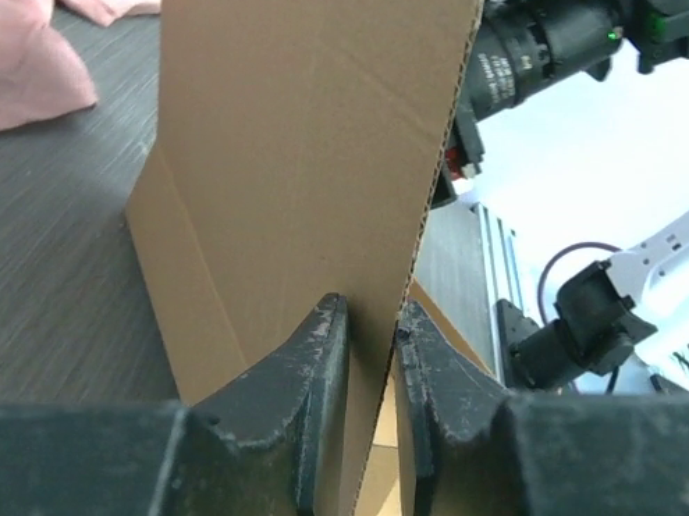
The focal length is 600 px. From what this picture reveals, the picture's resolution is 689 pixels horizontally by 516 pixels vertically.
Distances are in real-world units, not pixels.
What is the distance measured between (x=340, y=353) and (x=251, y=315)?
0.10 m

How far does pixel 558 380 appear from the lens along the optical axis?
613 mm

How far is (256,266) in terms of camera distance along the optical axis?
211 mm

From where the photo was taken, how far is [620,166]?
83.0cm

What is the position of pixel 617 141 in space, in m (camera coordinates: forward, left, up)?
(0.807, -0.379, 0.162)

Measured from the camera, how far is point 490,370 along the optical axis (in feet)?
2.01

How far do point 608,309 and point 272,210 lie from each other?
1.504 ft

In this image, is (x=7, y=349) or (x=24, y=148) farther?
(x=24, y=148)

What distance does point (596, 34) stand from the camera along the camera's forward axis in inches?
12.61

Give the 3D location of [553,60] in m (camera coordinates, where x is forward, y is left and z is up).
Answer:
(0.322, -0.116, 0.110)

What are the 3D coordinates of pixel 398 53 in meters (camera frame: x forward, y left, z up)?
(0.122, -0.011, 0.042)

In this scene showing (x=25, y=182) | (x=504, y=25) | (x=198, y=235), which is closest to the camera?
(x=198, y=235)

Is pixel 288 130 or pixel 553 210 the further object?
pixel 553 210

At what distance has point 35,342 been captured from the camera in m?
0.33

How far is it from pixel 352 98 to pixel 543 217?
32.17 inches

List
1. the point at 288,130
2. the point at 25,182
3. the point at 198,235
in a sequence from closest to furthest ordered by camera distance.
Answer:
the point at 288,130
the point at 198,235
the point at 25,182

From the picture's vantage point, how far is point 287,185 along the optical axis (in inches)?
6.93

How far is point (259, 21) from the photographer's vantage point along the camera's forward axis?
7.17 inches

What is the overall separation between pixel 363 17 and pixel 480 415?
9.1cm

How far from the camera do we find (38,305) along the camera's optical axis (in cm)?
34.2

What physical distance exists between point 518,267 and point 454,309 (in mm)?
224

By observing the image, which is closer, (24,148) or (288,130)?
(288,130)

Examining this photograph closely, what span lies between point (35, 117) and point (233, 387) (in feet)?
1.29
